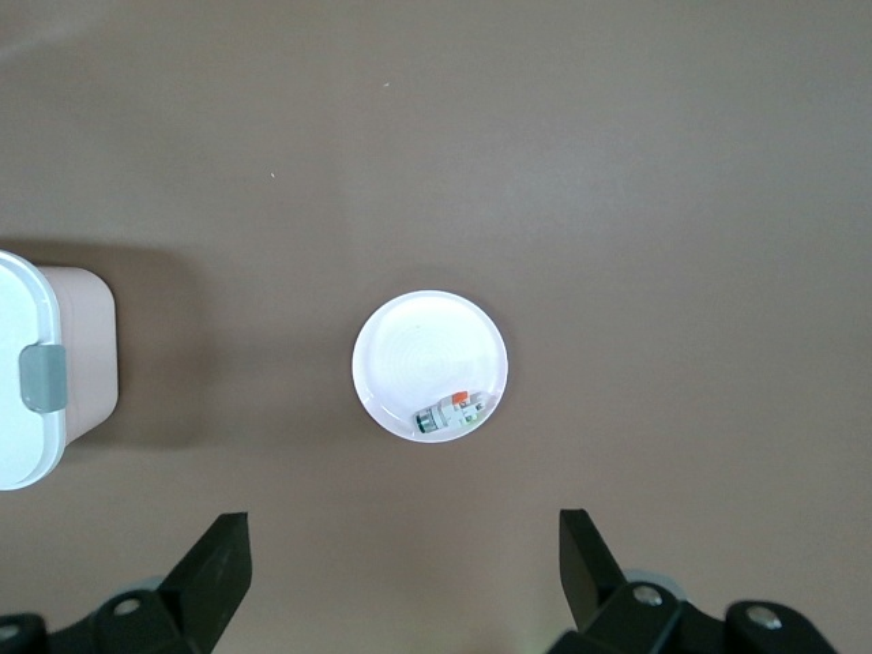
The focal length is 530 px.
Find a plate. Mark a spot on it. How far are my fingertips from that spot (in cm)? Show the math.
Where the fingertips would meet: at (404, 521), depth ≈ 16.4 cm
Plate: at (428, 346), depth ≈ 63.9 cm
Ahead = object depth − fingertip depth = 63.9 − 16.4 = 47.5 cm
Right of the fingertips ≈ -0.2 cm
Down from the fingertips ≈ -3.8 cm
Total distance = √(ahead² + right² + down²) = √(47.5² + (-0.2)² + (-3.8)²) = 47.7 cm
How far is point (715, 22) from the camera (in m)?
0.580
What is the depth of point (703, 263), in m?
0.619
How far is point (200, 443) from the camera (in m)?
0.667
